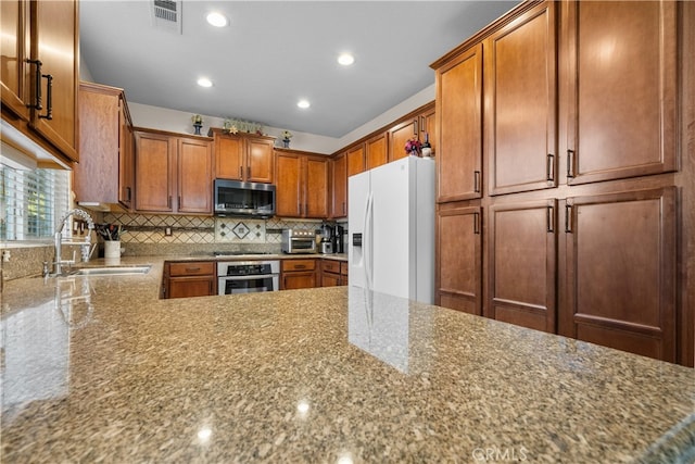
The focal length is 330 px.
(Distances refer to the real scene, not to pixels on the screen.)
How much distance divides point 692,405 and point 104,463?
2.03 feet

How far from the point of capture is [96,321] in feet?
2.55

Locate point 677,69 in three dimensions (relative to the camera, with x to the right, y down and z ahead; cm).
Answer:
(120, -59, 121)

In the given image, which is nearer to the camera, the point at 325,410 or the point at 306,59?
the point at 325,410

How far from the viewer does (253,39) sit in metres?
2.47

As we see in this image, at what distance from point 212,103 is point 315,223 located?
6.50 ft

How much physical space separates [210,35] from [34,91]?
176 centimetres

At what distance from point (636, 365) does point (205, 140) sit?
403 cm

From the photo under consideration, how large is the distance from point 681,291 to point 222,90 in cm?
361

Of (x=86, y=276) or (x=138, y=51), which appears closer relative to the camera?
(x=86, y=276)

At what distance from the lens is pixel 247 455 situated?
282 mm

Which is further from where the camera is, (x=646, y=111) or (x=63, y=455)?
(x=646, y=111)

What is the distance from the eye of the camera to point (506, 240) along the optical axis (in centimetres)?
183

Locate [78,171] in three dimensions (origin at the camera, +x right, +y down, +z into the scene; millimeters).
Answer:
(-1943, -440, 2389)

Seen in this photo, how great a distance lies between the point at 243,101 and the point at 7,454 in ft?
12.3

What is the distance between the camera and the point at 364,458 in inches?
11.2

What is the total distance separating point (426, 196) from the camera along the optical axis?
2412 millimetres

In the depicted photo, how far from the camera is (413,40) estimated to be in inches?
97.6

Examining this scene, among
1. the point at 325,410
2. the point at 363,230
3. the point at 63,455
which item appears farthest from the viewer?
the point at 363,230

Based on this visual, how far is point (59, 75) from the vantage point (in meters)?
1.21

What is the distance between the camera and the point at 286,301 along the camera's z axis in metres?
1.00

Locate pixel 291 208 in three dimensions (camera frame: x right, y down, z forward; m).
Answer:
(-0.71, -0.31, 4.22)

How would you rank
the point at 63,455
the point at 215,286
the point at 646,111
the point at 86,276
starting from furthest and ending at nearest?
the point at 215,286 > the point at 86,276 > the point at 646,111 > the point at 63,455
